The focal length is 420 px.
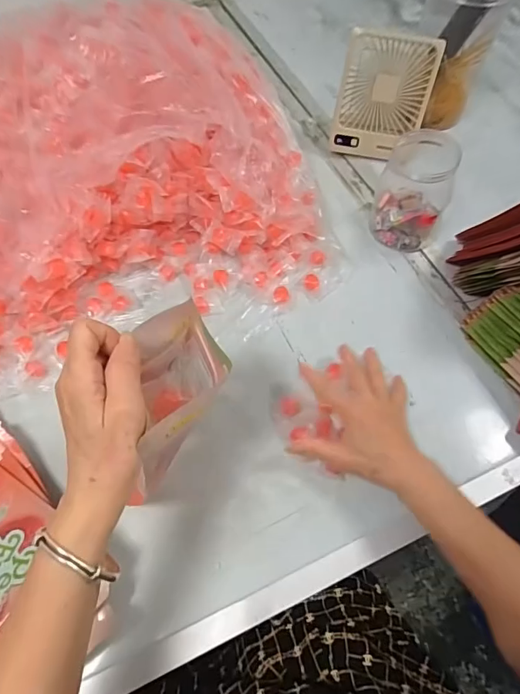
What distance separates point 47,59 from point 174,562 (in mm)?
625

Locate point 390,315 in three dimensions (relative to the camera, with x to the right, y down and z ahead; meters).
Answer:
(0.170, -0.041, 0.555)

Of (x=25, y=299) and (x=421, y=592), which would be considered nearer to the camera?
(x=25, y=299)

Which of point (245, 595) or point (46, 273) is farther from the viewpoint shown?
point (46, 273)

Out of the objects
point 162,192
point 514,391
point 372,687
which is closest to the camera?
point 372,687

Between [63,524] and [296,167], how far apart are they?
1.655ft

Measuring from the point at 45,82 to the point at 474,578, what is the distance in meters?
0.718

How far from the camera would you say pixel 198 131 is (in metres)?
0.531

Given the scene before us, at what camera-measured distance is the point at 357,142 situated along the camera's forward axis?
68.0 centimetres

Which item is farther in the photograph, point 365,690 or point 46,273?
point 46,273

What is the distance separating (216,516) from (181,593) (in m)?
0.074

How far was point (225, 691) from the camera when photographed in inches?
16.46

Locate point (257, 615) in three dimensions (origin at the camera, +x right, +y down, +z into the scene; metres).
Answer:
(-0.002, 0.247, 0.390)

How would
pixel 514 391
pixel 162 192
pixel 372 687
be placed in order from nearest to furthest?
pixel 372 687, pixel 514 391, pixel 162 192

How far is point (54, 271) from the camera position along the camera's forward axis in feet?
1.674

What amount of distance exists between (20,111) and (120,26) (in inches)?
7.69

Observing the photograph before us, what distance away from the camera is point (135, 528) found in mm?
428

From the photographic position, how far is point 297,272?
0.591 metres

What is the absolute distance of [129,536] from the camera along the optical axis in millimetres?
426

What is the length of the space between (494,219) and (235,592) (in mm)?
523

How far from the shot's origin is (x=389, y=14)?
927 mm

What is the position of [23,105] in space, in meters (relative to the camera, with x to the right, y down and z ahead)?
(-0.294, -0.300, 0.528)

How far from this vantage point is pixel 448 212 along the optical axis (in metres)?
0.645
